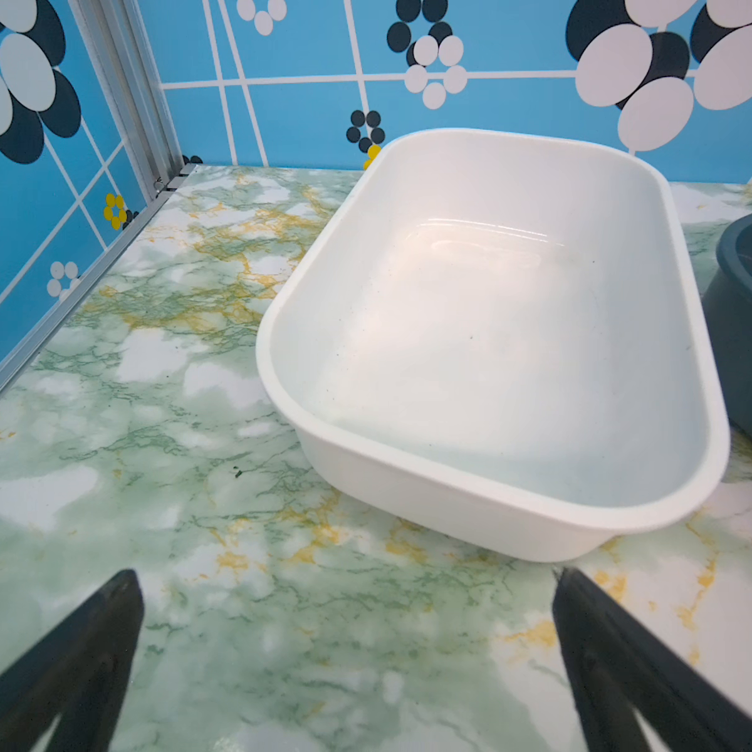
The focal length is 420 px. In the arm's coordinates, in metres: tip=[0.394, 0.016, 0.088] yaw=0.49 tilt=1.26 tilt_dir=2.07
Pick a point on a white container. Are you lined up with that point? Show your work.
White container: pixel (487, 366)
Going straight down, the gripper lands at: (349, 672)
Error right in the image ~ 0.078 m
Error up in the image ~ 0.126 m
Image right, in the arm's axes = (cos(yaw), sin(yaw)) = (cos(0.49), sin(0.49)) = (0.882, 0.471)
Image up, in the arm's axes = (-sin(yaw), cos(yaw)) = (-0.471, 0.882)
Move = error right * image right + error up * image up = 0.078 * (0.882, 0.471) + 0.126 * (-0.471, 0.882) = (0.009, 0.148) m
Goal = tip + move = (0.394, 0.016) + (0.009, 0.148) = (0.403, 0.164) m
Distance to move = sqrt(0.009**2 + 0.148**2) = 0.148 m
Lined up (within 0.02 m)? 0.148 >= 0.02, so no
